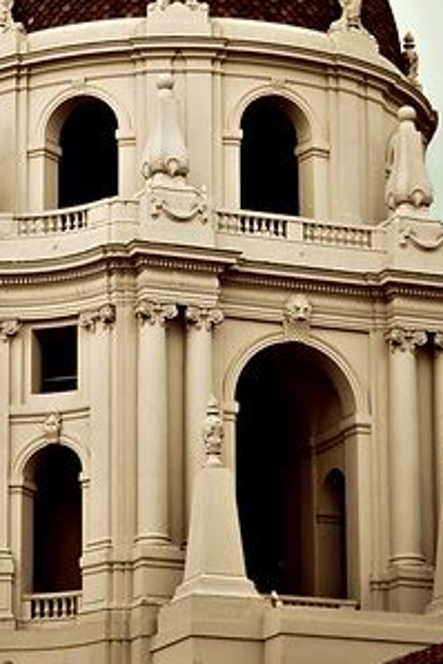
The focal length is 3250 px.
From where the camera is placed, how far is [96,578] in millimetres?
73137

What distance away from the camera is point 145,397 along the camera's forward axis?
242ft

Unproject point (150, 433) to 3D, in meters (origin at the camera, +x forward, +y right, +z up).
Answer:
(73.36, -1.60, -2.28)

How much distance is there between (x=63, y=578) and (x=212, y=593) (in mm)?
8846

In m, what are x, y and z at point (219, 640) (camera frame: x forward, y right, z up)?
(69.47, -0.05, -6.55)

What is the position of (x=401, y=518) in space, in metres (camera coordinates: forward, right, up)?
(75.21, 4.15, -4.28)

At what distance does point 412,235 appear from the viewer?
77.5 meters

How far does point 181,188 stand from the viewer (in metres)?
75.7

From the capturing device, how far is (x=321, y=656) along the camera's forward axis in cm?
6983

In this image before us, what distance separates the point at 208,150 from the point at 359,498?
29.9 feet

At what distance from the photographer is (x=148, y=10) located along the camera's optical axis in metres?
78.9

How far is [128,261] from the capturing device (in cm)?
7478

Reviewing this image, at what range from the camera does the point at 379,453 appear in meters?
76.2

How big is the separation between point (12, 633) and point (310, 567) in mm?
8050

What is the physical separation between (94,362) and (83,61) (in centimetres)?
840

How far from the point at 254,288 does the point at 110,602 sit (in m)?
8.55

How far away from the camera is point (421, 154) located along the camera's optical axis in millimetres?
79055

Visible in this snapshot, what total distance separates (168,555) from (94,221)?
27.6 ft
